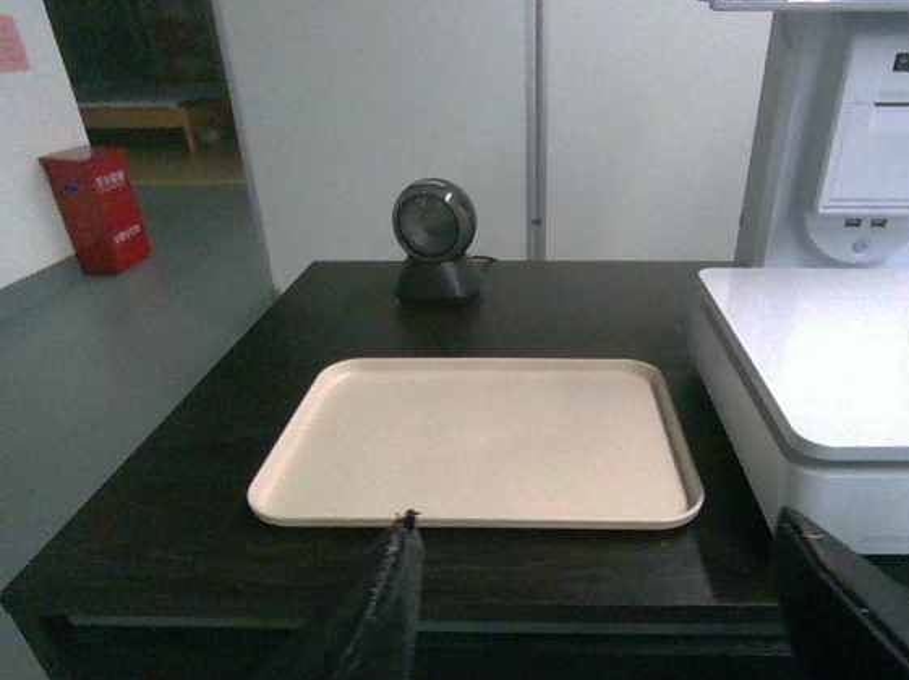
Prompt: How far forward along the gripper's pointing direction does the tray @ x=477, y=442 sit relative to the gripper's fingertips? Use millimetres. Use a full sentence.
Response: Ignoring sideways offset, the tray @ x=477, y=442 is ahead of the fingertips along the gripper's pointing direction by 339 mm.

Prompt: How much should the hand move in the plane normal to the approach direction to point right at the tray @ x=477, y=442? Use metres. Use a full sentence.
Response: To center the tray @ x=477, y=442 on the tool axis, the gripper moves 0.051 m to the left and 0.215 m down.

